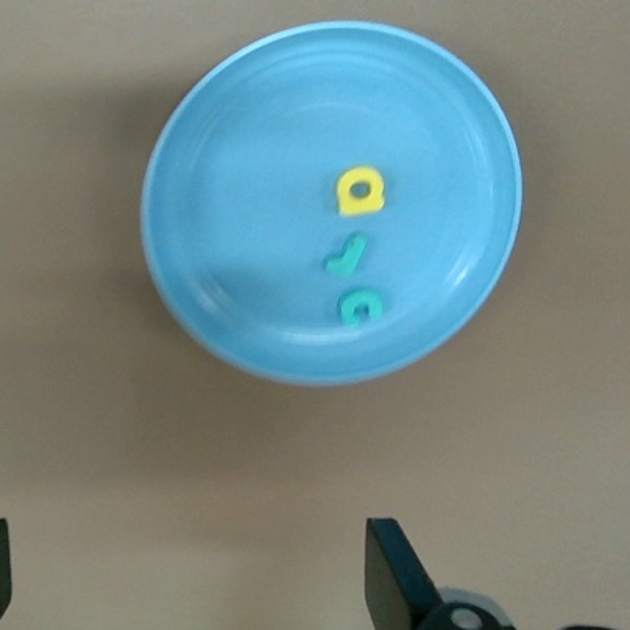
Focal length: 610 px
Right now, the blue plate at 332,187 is 216 mm from the gripper tips.
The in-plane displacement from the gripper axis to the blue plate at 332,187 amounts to 67 mm right and 110 mm up.
